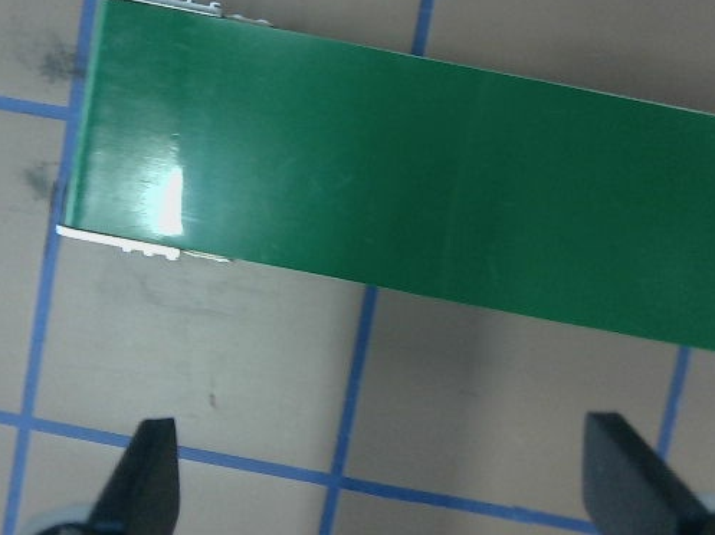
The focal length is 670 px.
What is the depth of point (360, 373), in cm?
50.5
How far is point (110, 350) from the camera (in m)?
0.505
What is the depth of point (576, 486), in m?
0.509
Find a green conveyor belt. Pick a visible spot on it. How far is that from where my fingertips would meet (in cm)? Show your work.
Where the fingertips would meet: at (374, 431), depth ≈ 16.0 cm
Green conveyor belt: at (240, 140), depth ≈ 42.5 cm
Forward = object depth − fingertip depth = 42.5 − 16.0 = 26.5 cm
Right of the fingertips ≈ -6.6 cm
Down from the fingertips ≈ -8.9 cm
Straight-line distance = √(forward² + right² + down²) = √(26.5² + (-6.6)² + (-8.9)²) = 28.7 cm
